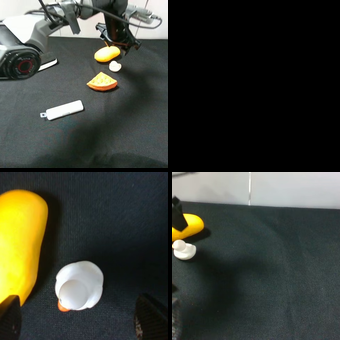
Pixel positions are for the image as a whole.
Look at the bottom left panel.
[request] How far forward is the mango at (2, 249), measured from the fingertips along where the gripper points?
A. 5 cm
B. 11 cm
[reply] A
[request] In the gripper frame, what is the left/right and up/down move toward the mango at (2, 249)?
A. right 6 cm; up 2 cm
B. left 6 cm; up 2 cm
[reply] B
